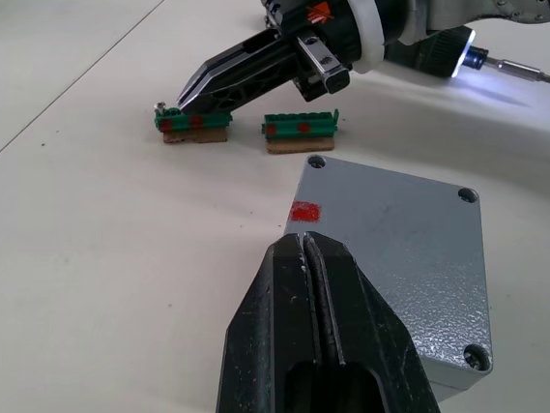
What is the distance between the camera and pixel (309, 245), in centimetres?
8.9 centimetres.

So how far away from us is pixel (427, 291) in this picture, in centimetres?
12.5 centimetres.

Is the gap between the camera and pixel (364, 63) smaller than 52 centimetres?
Yep.

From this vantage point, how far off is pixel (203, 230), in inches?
7.9 inches.

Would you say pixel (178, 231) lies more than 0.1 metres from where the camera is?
Yep.

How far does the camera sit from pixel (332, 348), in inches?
2.4 inches.

